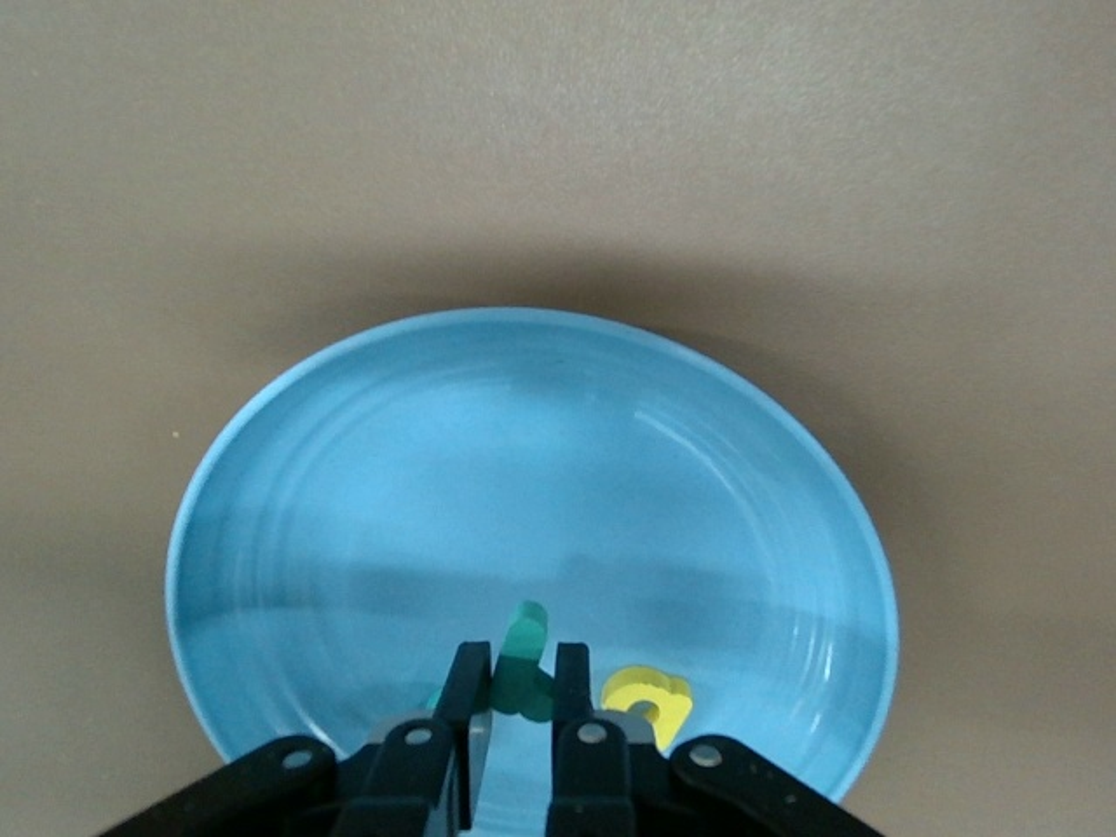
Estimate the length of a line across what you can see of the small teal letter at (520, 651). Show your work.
Actual span ~ 2.5 cm
Edges: (520, 604), (520, 715)
Span in pixels = 715 - 604 = 111 px
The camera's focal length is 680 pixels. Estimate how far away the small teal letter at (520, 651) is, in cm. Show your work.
Depth = focal length * actual span / span in pixels = 680 * 2.5 / 111 = 15.3 cm
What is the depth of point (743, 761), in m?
0.107
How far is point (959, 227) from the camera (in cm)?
16.0
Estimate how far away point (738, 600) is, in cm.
19.5
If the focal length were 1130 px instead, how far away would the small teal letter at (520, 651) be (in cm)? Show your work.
Depth = focal length * actual span / span in pixels = 1130 * 2.5 / 111 = 25.5 cm
